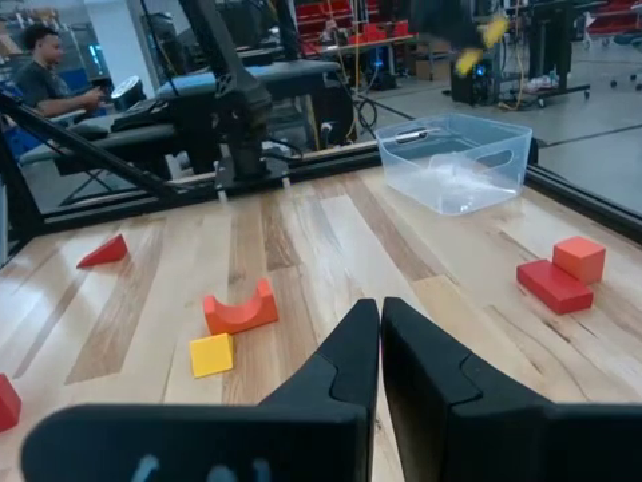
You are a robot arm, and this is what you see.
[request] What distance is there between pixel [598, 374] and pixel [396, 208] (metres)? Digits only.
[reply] 0.347
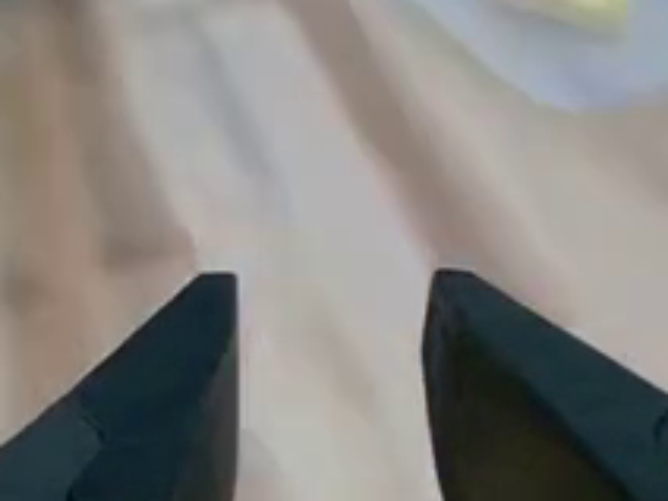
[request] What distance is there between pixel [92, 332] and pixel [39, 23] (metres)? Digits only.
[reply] 0.245
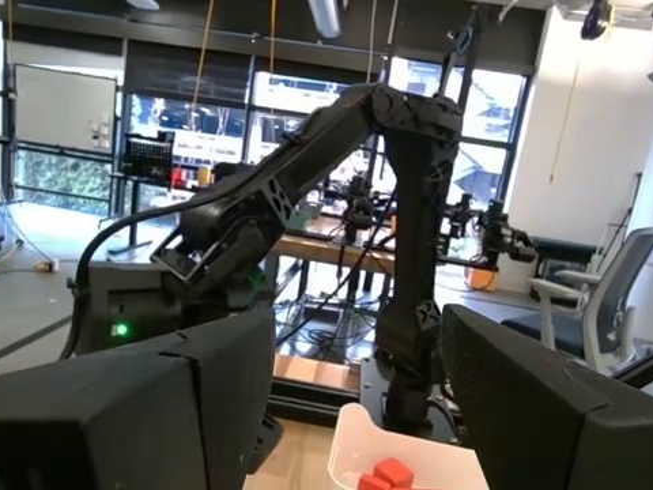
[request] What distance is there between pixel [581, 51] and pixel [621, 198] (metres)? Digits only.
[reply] 1.488
